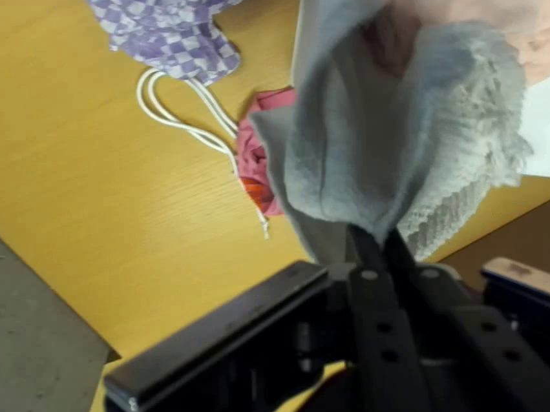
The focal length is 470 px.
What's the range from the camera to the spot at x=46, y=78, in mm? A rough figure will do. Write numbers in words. five hundred sixty millimetres
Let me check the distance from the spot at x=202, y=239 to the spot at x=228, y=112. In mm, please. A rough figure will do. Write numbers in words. two hundred five millimetres
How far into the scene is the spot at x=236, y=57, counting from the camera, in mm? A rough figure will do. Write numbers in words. five hundred thirty-three millimetres
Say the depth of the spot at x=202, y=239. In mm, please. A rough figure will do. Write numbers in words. six hundred ninety-five millimetres
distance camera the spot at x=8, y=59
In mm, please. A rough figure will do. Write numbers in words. five hundred forty-nine millimetres
